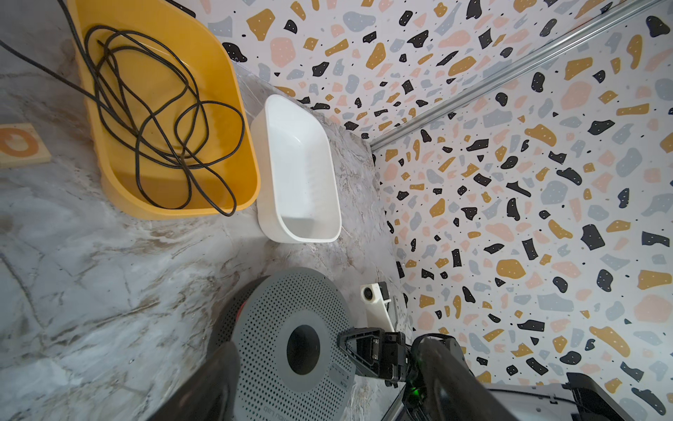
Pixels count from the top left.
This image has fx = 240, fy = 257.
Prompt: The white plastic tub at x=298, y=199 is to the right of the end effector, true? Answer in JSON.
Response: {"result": false}

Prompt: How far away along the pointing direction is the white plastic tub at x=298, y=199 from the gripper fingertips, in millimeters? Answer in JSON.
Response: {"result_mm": 384}

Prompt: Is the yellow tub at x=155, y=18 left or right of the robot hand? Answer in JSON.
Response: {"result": "left"}

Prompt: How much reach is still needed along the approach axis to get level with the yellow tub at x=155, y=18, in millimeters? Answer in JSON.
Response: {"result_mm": 303}

